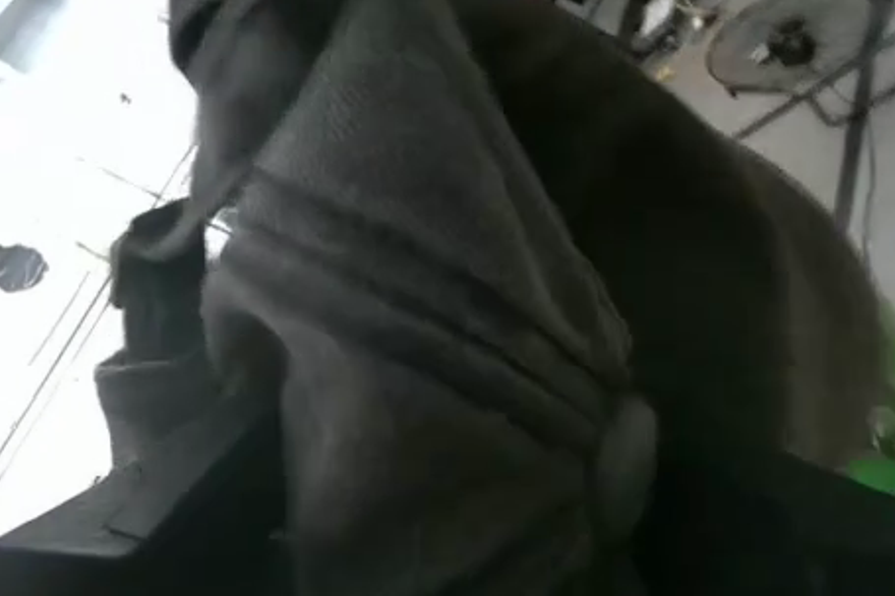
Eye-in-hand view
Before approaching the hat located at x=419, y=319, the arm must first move 0.3 centimeters to the left and 2.4 centimeters up.
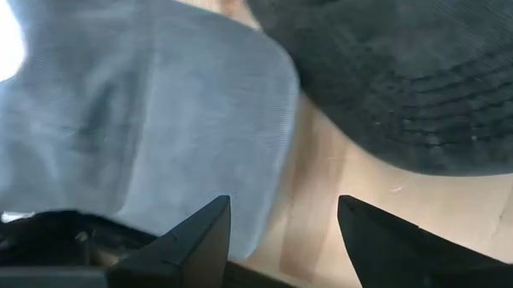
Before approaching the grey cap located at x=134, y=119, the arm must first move 6.6 centimeters to the left and 2.8 centimeters up.
